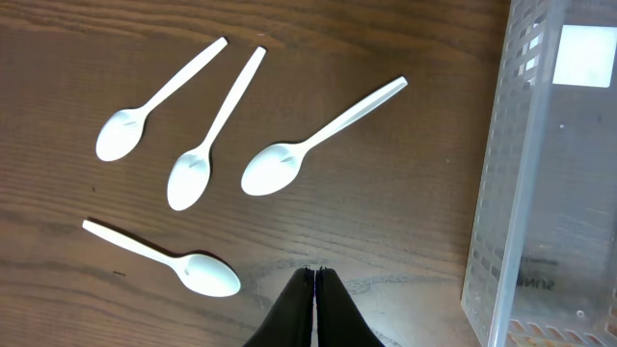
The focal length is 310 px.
Would you say the point at [194, 50] sits under 6 inches away from the camera?
Options: Yes | No
No

Checking: how far is the point at [444, 328] from my camera right now?
Options: 5.6 inches | 19.8 inches | 10.5 inches
10.5 inches

which of the point at [442, 40] and the point at [79, 184] does the camera see from farther away
Options: the point at [79, 184] | the point at [442, 40]
the point at [79, 184]

what is distance of the point at [207, 157] to the camera
Options: 6.9 inches | 11.2 inches | 4.3 inches
11.2 inches

Estimate the distance that separates the point at [207, 157] and the point at [370, 58].
Options: 3.9 inches | 6.6 inches
6.6 inches

If I drew a straight line from the point at [442, 40] to the point at [194, 50], how long would it be?
Options: 4.1 inches | 8.6 inches
8.6 inches

distance from camera to the point at [370, 58]?
Options: 10.4 inches | 5.6 inches | 1.6 inches | 3.0 inches
10.4 inches

